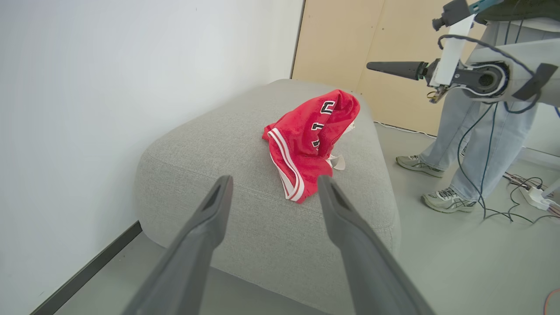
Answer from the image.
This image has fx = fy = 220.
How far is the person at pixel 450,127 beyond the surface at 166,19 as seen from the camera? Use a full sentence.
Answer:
The range offset of the person at pixel 450,127 beyond the surface at 166,19 is 49 centimeters.
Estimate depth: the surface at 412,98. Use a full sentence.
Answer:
The z-distance from the camera to the surface at 412,98 is 153 centimeters.
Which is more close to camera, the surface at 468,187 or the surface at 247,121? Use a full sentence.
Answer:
Of the surface at 468,187 and the surface at 247,121, nearest the camera position is the surface at 247,121.
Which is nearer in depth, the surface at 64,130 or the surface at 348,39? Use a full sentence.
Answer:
Of the surface at 64,130 and the surface at 348,39, the one in front from the camera's view is the surface at 64,130.
